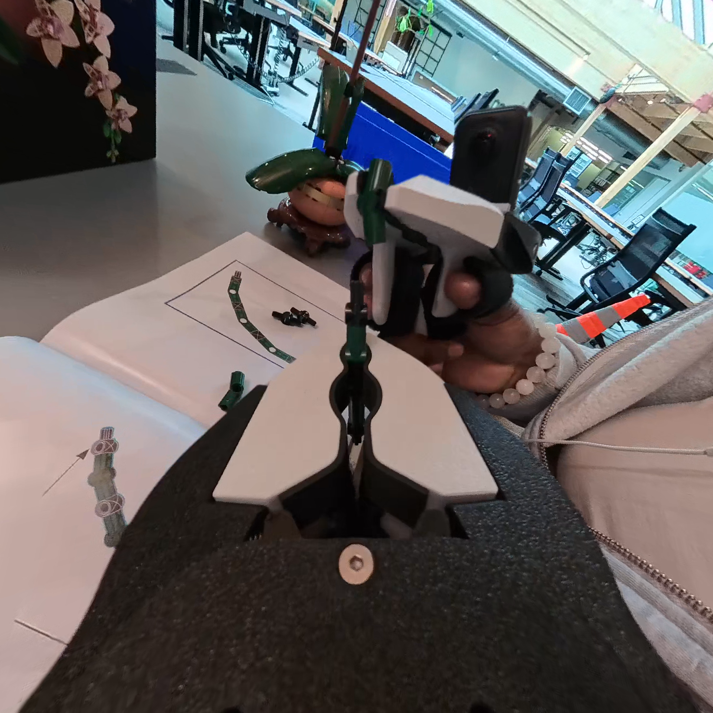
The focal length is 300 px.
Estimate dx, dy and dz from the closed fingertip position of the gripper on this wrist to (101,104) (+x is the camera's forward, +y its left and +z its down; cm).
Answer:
(9.0, 20.0, -18.8)

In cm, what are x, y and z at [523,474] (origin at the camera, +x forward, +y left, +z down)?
(6.8, -3.8, 2.7)

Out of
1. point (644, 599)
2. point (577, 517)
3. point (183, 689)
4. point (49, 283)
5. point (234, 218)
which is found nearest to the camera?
point (183, 689)

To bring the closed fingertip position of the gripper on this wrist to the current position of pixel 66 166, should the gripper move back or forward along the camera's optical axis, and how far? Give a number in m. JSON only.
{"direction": "forward", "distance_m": 0.091}

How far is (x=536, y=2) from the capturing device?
454.2 cm

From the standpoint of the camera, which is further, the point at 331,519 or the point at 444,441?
the point at 331,519

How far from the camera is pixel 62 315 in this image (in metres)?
0.17

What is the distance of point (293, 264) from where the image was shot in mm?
294

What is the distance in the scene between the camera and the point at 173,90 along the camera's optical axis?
0.46 metres

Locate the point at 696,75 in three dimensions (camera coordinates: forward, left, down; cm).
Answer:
(438.8, -498.7, -412.7)

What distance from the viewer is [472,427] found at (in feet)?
0.26

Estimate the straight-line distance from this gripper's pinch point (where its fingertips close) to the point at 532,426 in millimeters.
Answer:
166

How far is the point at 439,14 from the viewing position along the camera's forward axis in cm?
479.8

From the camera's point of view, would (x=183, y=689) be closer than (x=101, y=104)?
Yes

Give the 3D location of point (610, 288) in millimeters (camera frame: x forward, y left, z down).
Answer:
(2255, -1913, -514)

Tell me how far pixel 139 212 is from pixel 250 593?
0.984ft

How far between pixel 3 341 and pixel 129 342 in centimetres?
4.6

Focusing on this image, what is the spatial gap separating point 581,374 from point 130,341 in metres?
0.29

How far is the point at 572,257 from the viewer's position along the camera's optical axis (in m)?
4.53

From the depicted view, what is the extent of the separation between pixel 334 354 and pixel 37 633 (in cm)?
13.1

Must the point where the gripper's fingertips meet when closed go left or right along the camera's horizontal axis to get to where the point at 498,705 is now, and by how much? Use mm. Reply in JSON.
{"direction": "right", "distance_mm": 17}

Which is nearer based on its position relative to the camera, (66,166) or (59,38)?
(59,38)

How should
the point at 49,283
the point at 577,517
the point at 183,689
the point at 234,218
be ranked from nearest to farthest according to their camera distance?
the point at 183,689
the point at 577,517
the point at 49,283
the point at 234,218

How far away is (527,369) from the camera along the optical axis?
0.646 ft

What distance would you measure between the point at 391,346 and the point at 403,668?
87 millimetres

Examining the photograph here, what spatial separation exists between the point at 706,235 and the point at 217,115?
648.3 centimetres

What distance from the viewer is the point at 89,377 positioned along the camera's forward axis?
14.8cm
